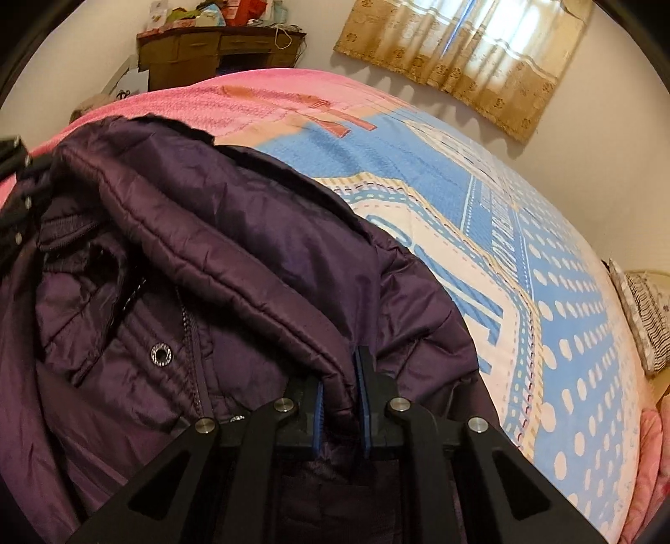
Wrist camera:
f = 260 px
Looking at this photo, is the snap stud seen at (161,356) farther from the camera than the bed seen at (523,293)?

no

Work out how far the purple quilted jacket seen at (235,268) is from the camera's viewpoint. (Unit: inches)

around 3.8 inches

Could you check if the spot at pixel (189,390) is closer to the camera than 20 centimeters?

yes

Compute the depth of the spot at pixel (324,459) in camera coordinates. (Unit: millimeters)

around 100 millimeters

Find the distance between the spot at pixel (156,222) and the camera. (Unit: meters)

around 0.091 meters

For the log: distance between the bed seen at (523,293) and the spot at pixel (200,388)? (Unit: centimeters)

around 31.3 centimeters

